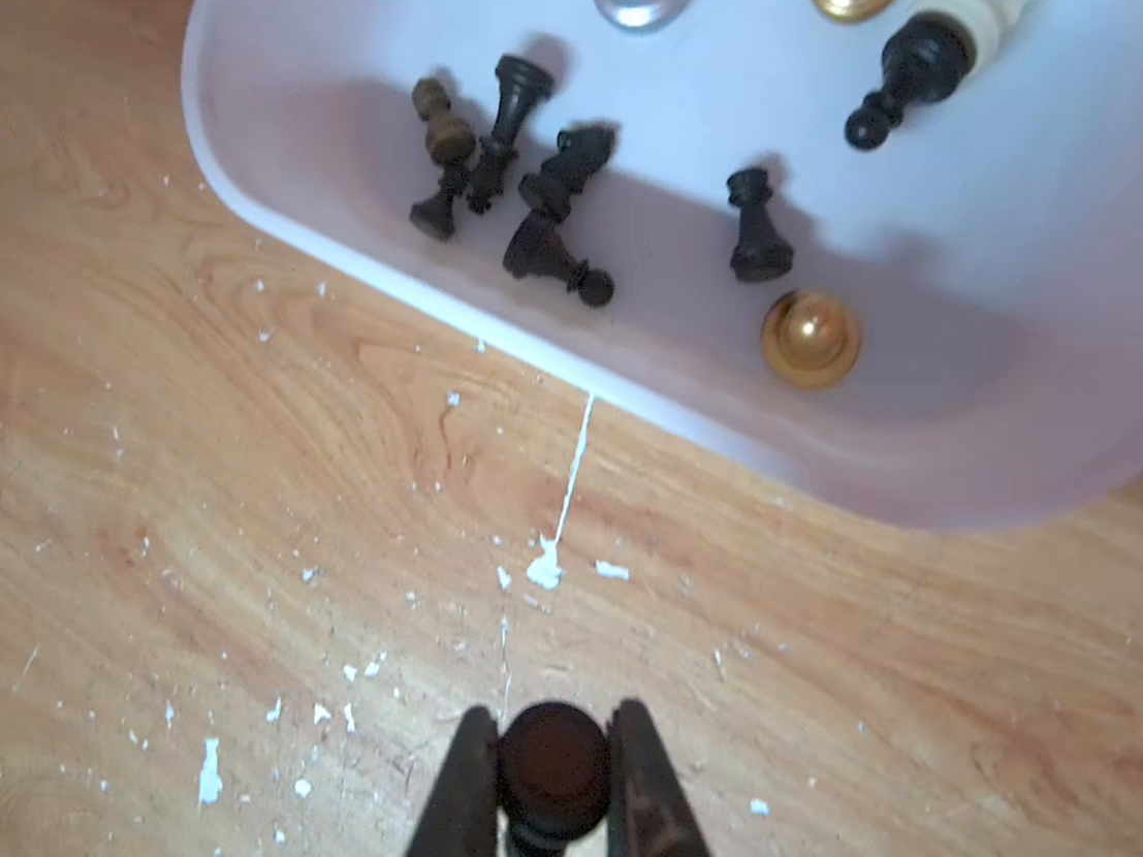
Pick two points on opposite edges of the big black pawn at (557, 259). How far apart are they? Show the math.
Real span ≈ 3.4 cm
Edge pixels: (513, 237), (614, 287)
Apparent span = √((614 − 513)² + (287 − 237)²) = 113 px
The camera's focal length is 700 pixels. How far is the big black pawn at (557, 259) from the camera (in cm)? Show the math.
Distance from the camera = focal length × real span ÷ apparent span = 700 × 3.4 ÷ 113 = 21.1 cm
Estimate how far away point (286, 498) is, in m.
0.245
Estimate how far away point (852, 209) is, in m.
0.197
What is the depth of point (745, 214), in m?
0.200
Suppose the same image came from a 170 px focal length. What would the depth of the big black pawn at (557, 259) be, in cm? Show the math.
Distance from the camera = focal length × real span ÷ apparent span = 170 × 3.4 ÷ 113 = 5.1 cm
